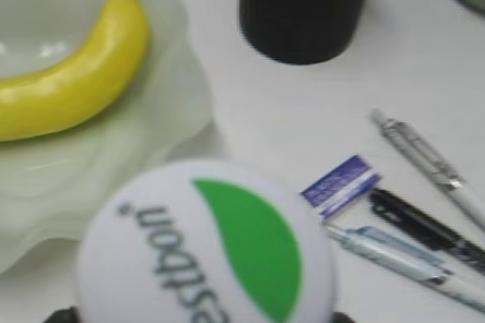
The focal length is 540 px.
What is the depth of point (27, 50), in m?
0.351
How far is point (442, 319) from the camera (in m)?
0.271
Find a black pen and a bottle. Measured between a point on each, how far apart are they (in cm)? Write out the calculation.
Black pen: at (389, 207), depth ≈ 29.0 cm
Bottle: at (299, 7), depth ≈ 30.9 cm
Gap in the image plane ≈ 12.3 cm
Depth gap = 30.9 - 29.0 = 1.9 cm
Distance = √(gap in the image plane² + depth gap²) = √(12.3² + 1.9²) = 12.4 cm
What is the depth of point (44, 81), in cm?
29.6
